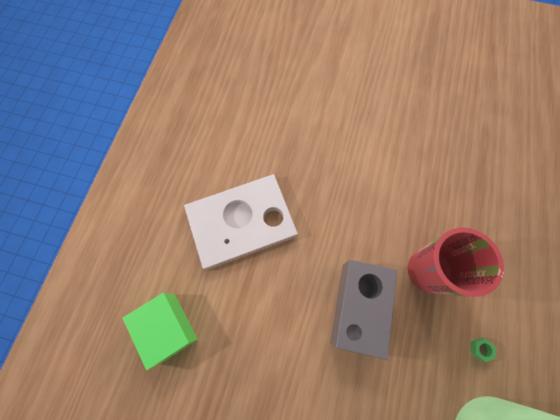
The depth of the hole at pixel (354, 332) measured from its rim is 6 millimeters.
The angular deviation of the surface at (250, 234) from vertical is 90 deg.
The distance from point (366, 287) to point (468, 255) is 87 millimeters.
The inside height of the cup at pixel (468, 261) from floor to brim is 58 millimeters.
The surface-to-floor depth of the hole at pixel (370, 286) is 28 millimeters.
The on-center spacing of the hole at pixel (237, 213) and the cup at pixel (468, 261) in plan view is 185 millimeters.
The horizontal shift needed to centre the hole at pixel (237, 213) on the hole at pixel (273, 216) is 34 millimeters.
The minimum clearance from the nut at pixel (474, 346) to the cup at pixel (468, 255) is 44 millimeters.
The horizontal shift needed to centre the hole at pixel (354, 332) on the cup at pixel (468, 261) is 95 millimeters.
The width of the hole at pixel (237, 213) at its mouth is 28 millimeters.
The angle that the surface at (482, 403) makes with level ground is 86 deg.
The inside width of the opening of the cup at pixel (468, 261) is 43 millimeters.
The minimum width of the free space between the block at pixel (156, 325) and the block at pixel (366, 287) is 114 millimeters.
